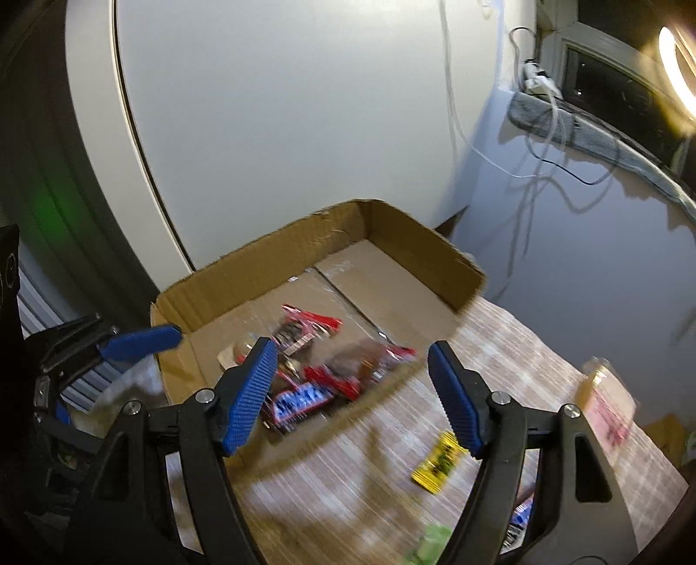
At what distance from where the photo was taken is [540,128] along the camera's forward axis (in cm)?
37.9

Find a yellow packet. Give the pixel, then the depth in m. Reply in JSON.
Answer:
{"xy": [437, 463], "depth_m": 0.154}

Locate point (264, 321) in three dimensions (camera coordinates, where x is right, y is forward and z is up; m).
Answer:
(-0.084, 0.251, -0.045)

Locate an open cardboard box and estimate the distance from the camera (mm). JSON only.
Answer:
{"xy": [270, 257], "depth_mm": 259}

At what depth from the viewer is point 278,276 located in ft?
0.905

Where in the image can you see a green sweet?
(431, 543)

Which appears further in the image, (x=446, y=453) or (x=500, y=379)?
(x=500, y=379)

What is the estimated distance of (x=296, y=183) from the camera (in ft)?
0.878

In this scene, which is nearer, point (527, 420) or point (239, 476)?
point (527, 420)

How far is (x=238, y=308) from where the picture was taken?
0.850 feet

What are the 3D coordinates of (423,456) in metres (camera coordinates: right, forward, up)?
(0.057, 0.166, -0.140)

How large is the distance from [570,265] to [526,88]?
44.7 centimetres

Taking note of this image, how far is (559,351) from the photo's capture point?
571 millimetres

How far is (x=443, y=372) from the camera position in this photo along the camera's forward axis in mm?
94

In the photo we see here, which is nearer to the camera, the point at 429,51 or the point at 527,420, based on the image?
the point at 527,420

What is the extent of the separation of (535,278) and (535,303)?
7.5 centimetres

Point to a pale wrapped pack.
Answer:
(609, 400)

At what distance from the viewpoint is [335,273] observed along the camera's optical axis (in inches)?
11.39

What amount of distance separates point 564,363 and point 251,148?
377 millimetres

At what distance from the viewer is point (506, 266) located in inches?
24.98

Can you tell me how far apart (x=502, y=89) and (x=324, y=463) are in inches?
27.40
